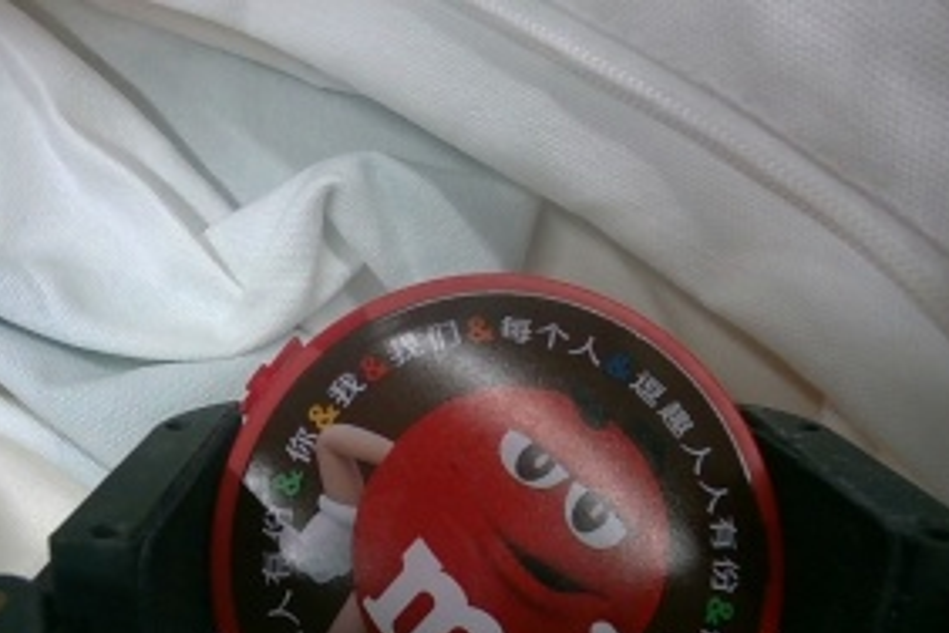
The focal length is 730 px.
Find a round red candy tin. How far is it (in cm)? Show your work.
Pixel: (496, 553)
Opposite edges: (217, 542), (775, 542)
Span in pixels = 775 - 217 = 558 px
True span ≈ 5.4 cm
Distance = focal length × true span / span in pixels = 730 × 5.4 / 558 = 7.1 cm
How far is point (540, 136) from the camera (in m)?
0.126
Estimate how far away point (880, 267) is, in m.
0.097
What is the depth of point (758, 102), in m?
0.099
